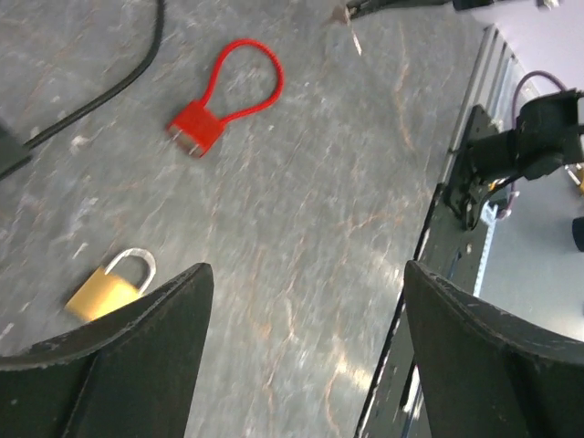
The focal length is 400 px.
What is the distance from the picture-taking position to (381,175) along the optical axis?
17.55 inches

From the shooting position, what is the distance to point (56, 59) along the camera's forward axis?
0.900ft

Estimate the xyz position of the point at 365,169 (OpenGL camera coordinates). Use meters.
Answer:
(0.081, 0.055, -0.431)

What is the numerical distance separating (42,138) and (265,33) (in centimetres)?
22.3

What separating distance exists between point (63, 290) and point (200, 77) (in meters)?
0.194

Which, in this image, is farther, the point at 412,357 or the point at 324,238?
the point at 412,357

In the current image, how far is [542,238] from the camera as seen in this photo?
65.1 centimetres

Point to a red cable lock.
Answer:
(224,96)

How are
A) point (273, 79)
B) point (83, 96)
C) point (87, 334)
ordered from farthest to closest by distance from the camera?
point (273, 79) → point (83, 96) → point (87, 334)

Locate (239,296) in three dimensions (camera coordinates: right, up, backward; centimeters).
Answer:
(-4.2, -6.2, -32.2)

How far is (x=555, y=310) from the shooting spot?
25.11 inches

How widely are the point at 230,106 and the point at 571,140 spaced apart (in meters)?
0.373

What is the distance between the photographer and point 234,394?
306mm

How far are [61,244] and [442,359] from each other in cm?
24.5

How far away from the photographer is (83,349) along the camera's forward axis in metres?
0.074

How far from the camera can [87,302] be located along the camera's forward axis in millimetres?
249

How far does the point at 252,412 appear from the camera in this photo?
0.312m

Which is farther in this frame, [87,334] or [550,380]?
[87,334]
